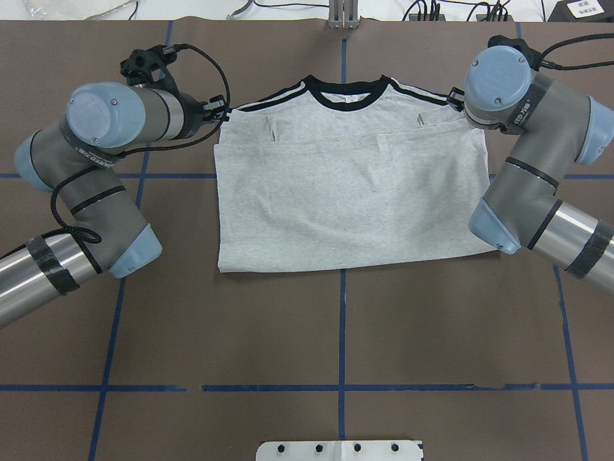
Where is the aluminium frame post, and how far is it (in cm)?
(342, 14), 99.2 cm
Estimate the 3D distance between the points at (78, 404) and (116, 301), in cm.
17.5
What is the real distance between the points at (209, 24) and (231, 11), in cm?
18.6
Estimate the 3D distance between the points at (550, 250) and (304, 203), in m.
0.467
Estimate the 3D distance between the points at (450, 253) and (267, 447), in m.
0.454
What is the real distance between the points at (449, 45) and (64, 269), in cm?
87.7
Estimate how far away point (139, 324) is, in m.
0.790
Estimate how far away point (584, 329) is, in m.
0.794
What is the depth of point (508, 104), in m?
0.549
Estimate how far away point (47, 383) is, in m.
0.754
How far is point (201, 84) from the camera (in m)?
0.974
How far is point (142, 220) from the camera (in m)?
0.623
